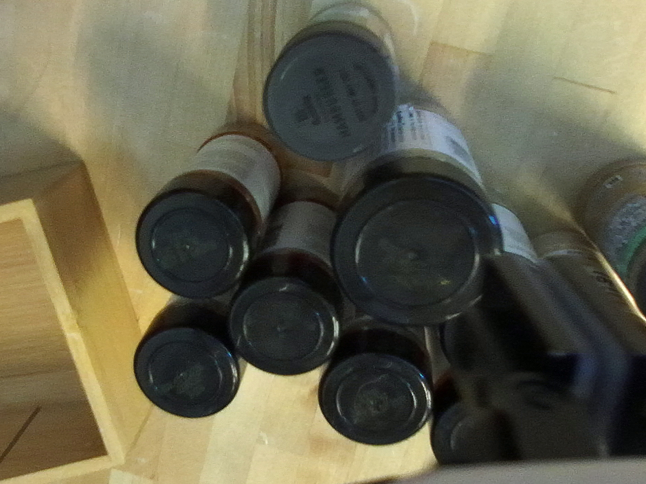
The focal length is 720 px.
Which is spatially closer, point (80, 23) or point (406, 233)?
point (406, 233)

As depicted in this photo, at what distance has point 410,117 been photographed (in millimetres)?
292

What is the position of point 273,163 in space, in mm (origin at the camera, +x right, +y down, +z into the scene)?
(-23, -36, 333)

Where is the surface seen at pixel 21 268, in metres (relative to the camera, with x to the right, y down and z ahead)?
(-0.167, 0.015, 0.385)

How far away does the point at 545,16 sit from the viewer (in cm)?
32.6

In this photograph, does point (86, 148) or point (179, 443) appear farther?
point (179, 443)

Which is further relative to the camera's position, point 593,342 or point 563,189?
point 563,189

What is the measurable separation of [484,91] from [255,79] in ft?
0.347

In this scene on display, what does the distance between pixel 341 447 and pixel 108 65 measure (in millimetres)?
249

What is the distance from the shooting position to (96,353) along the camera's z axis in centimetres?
34.7

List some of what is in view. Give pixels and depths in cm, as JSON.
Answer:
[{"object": "jars", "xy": [416, 246], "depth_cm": 23.5}]

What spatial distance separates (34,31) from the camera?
1.125ft

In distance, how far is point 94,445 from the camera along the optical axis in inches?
14.49

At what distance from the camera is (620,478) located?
0.082 m

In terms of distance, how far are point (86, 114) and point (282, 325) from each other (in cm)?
16.6

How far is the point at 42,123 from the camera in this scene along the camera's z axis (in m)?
0.361

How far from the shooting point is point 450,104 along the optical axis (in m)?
0.343

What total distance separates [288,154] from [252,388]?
14.2 centimetres
